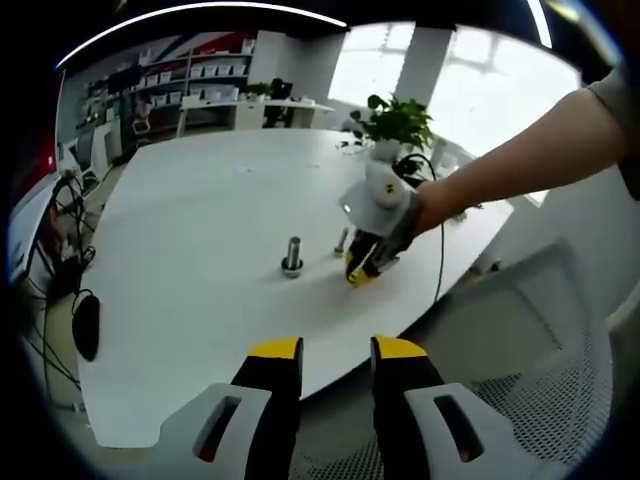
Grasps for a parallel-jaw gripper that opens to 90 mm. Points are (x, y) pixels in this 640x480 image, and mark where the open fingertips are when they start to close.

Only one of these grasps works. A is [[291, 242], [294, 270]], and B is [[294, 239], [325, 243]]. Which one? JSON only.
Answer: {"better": "A", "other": "misses"}

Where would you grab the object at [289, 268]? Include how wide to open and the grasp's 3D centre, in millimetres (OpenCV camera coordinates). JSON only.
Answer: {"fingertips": [[276, 256], [310, 258]], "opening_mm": 53, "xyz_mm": [-61, 21, 322]}

